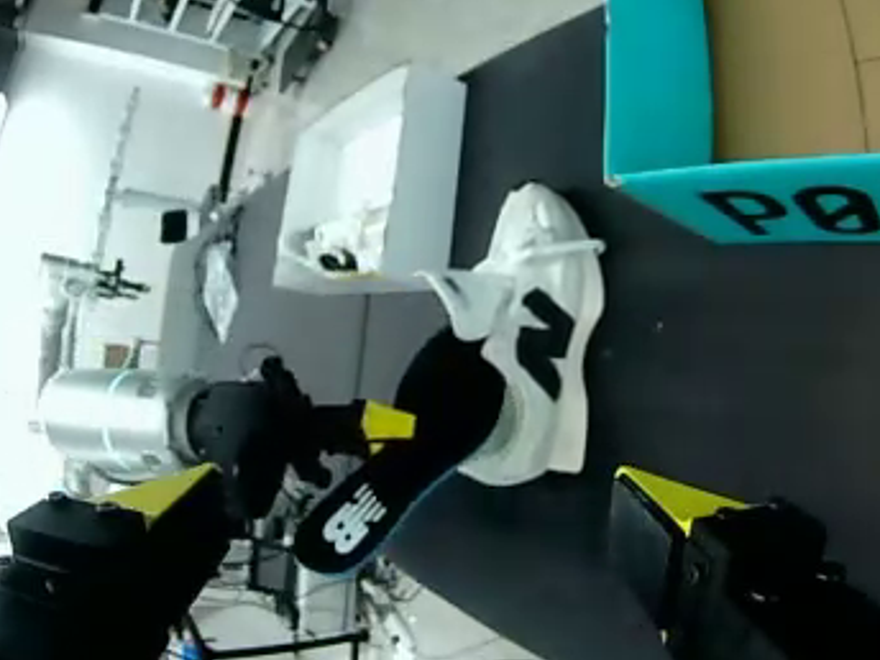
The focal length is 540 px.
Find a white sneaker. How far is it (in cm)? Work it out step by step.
Pixel: (533, 298)
Endpoints: (502, 205), (551, 469)
Apparent span = sqrt((551 - 502)^2 + (469 - 205)^2) = 269 px
Actual span ≈ 25.3 cm
Distance = focal length * actual span / apparent span = 540 * 25.3 / 269 = 50.8 cm
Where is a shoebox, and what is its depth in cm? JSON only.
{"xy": [822, 80], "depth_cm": 31.3}
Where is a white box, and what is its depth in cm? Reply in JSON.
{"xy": [351, 157], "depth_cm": 97.4}
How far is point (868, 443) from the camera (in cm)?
26.5
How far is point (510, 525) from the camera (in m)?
0.532
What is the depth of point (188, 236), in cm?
341.1
